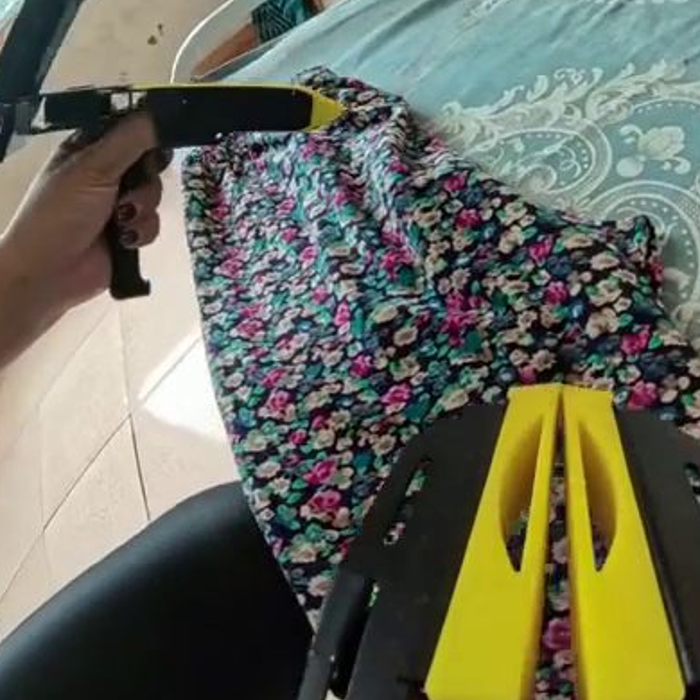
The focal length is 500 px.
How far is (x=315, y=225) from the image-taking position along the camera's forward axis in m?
0.44

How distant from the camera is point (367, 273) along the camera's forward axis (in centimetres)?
38.5

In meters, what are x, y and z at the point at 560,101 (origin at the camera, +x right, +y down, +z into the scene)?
(0.166, -0.224, 0.392)

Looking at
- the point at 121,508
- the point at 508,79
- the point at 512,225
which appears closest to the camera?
the point at 512,225

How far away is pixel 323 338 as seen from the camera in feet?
1.24

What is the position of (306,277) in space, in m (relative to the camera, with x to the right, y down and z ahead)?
(-0.038, -0.059, 0.428)

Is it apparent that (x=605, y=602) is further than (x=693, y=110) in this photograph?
No

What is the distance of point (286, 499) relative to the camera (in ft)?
1.06

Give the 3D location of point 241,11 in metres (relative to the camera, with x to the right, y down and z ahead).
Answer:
(-0.224, -0.546, 0.768)

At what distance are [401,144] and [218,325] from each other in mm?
211

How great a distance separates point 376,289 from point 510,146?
168mm

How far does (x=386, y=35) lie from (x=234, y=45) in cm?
265.7

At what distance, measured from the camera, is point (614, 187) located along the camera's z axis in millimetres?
319

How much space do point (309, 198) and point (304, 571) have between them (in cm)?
31.3

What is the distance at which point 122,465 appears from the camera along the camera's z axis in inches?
65.11

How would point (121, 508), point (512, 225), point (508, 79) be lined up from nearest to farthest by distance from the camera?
1. point (512, 225)
2. point (508, 79)
3. point (121, 508)

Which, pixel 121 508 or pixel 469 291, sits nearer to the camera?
pixel 469 291

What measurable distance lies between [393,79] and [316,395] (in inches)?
15.37

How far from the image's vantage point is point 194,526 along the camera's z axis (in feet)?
1.17

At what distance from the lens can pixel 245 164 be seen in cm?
56.3

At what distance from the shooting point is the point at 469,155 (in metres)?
0.41

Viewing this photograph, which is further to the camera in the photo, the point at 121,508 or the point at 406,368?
the point at 121,508

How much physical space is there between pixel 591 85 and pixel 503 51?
0.13 m
